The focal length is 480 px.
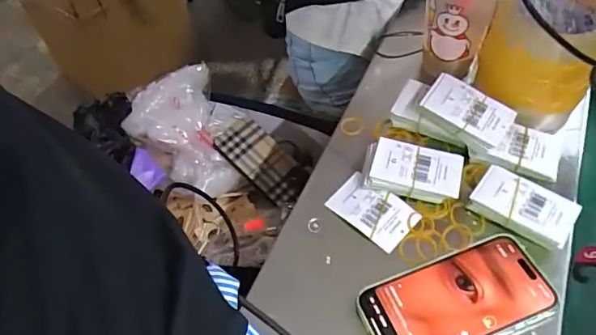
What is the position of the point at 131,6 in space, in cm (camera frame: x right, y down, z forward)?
(-46.2, -44.7, 132.9)

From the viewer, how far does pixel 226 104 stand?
0.762 metres

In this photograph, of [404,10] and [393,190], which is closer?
[393,190]

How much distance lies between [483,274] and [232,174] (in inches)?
15.12

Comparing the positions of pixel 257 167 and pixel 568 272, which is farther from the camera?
pixel 257 167

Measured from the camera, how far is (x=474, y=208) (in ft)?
1.421

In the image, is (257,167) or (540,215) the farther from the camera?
(257,167)

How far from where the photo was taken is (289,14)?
0.720m

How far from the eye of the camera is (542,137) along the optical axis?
0.474 meters

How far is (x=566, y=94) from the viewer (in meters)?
0.447

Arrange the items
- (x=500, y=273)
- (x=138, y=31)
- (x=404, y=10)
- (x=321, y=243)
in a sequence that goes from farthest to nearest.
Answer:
(x=138, y=31) > (x=404, y=10) > (x=321, y=243) > (x=500, y=273)

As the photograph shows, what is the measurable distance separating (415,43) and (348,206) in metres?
0.253

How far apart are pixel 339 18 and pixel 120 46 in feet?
3.199

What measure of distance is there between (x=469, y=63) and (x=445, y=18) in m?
0.071

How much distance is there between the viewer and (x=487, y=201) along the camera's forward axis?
42.5 centimetres

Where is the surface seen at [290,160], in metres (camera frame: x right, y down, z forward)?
(-0.011, -0.010, 0.704)

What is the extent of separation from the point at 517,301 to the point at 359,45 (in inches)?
15.63

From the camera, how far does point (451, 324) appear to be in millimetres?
368

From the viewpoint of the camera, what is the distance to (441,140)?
0.487 m

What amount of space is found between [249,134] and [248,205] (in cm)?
10.5

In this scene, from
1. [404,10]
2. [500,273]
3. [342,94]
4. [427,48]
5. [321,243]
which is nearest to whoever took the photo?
[500,273]

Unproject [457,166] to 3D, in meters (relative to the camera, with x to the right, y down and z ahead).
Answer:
(0.149, -0.001, 0.447)

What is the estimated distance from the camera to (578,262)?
1.310 feet
